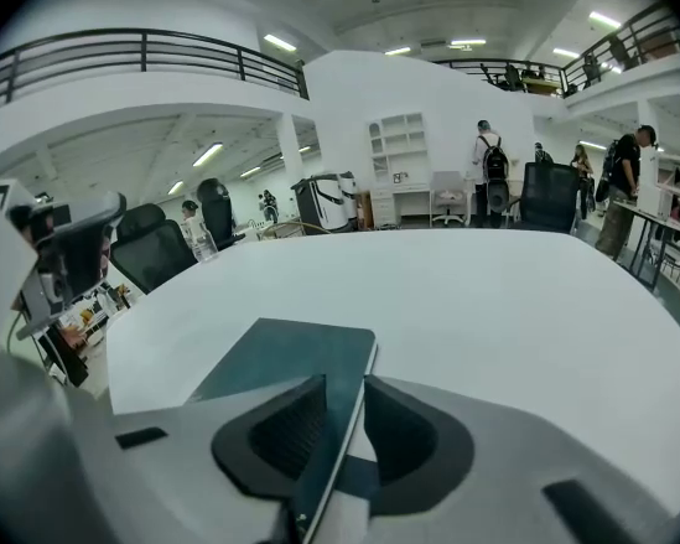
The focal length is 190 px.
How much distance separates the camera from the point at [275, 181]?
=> 576.7cm.
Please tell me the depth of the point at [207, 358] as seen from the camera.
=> 19.0cm.
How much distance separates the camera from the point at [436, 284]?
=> 23.3cm.
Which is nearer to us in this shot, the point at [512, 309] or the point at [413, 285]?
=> The point at [512, 309].
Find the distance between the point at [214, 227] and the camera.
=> 116.9cm.
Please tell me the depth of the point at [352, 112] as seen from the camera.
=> 294.6cm.
